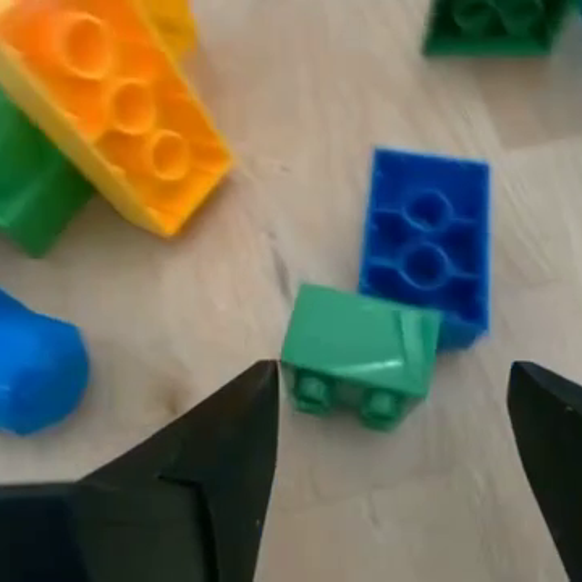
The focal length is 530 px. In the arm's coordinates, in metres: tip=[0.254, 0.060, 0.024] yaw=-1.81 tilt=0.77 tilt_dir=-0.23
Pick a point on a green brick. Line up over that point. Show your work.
Green brick: pixel (358, 350)
Going straight down, the gripper lands at: (399, 388)
Gap right in the image ≈ -0.008 m
Gap up in the image ≈ 0.008 m
Image right, in the arm's axes = (cos(yaw), sin(yaw)) = (cos(-1.81), sin(-1.81)) = (-0.237, -0.972)
Image up, in the arm's axes = (-sin(yaw), cos(yaw)) = (0.972, -0.237)
Move = gap right × image right + gap up × image up = -0.008 × (-0.237, -0.972) + 0.008 × (0.972, -0.237) = (0.010, 0.006) m
Goal = tip + move = (0.254, 0.060) + (0.010, 0.006) = (0.264, 0.066) m
Distance to move = √(0.010² + 0.006²) = 0.012 m
Lined up to begin with (within 0.02 m)? 0.012 < 0.02, so yes
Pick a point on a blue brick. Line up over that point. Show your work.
Blue brick: pixel (427, 225)
Going straight down, the gripper lands at: (399, 388)
Gap right in the image ≈ 0.011 m
Gap up in the image ≈ 0.048 m
Image right, in the arm's axes = (cos(yaw), sin(yaw)) = (cos(-1.81), sin(-1.81)) = (-0.237, -0.972)
Image up, in the arm's axes = (-sin(yaw), cos(yaw)) = (0.972, -0.237)
Move = gap right × image right + gap up × image up = 0.011 × (-0.237, -0.972) + 0.048 × (0.972, -0.237) = (0.044, -0.022) m
Goal = tip + move = (0.254, 0.060) + (0.044, -0.022) = (0.298, 0.038) m
Distance to move = √(0.044² + (-0.022)²) = 0.049 m
Lined up to begin with (within 0.02 m)? 0.049 ≥ 0.02, so no
